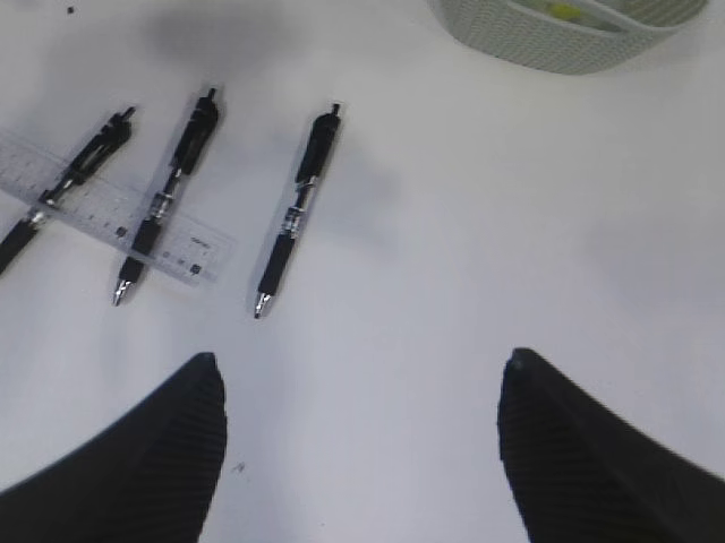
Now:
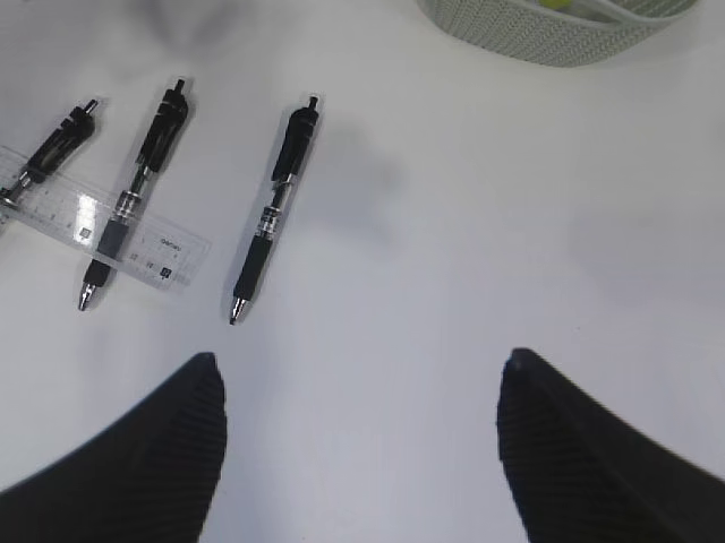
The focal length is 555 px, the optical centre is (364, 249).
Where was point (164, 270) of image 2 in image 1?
[194, 267]
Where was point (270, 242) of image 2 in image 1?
[293, 241]
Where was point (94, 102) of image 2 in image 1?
[132, 109]
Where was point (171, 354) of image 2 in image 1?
[200, 347]
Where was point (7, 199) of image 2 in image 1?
[49, 200]
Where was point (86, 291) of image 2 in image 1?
[121, 287]
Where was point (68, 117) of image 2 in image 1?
[107, 123]
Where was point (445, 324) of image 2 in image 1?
[461, 320]
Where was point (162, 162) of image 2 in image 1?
[194, 165]
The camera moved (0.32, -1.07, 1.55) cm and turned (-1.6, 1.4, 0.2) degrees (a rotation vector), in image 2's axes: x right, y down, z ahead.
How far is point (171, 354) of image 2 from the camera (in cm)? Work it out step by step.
Same point in image 1: (200, 347)
Lens distortion: small
Corrected for the turn = (200, 347) rotated by (1.6, -1.4, -0.2) degrees = (186, 332)
Parallax in y = 332 - 354 = -22 px
Pixels from centre = 332 - 249 = 83 px
Depth = (focal length * move down - pixels from centre * move ahead) / parallax = (555 * (-1.07) - 83 * 1.55) / (-22) = (-593.85 - 128.65) / (-22) = -722.5 / (-22) = 32.8 cm
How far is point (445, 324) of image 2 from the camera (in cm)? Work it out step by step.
Same point in image 1: (461, 320)
Lens distortion: small
Corrected for the turn = (461, 320) rotated by (1.6, -1.4, -0.2) degrees = (447, 304)
Parallax in y = 304 - 324 = -20 px
Pixels from centre = 304 - 249 = 55 px
Depth = (focal length * move down - pixels from centre * move ahead) / parallax = (555 * (-1.07) - 55 * 1.55) / (-20) = (-593.85 - 85.25) / (-20) = -679.1 / (-20) = 34.0 cm
